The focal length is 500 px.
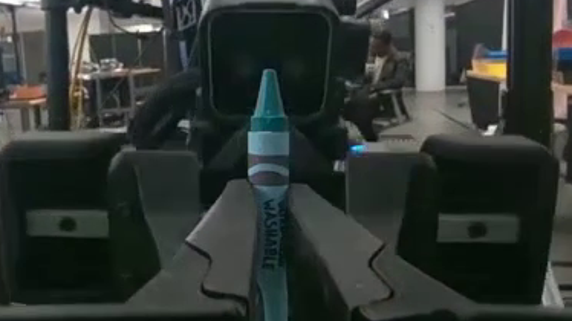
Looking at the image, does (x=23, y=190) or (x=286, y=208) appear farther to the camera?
(x=23, y=190)

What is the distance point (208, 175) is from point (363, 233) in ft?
0.305

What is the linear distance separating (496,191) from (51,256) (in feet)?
0.502

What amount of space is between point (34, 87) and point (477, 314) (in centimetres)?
511.9

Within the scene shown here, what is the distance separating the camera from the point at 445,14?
470.9cm

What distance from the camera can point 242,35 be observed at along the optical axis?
0.558 feet

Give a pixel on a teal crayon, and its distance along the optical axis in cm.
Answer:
(266,170), 10.5 cm

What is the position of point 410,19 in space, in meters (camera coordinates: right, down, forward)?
(1.180, -1.361, 4.815)

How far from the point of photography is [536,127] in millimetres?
586

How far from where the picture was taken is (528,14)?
55.9 cm

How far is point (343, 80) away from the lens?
0.605 feet

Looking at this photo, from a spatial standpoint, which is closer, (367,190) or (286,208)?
(286,208)

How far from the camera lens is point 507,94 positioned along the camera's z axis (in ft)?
1.955

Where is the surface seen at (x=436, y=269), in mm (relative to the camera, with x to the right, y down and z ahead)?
(51, 37, 181)

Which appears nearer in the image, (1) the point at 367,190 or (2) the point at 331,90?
(1) the point at 367,190

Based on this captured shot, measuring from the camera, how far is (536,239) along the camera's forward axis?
0.587 ft

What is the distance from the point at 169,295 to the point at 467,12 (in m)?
4.990

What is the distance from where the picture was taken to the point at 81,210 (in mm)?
164
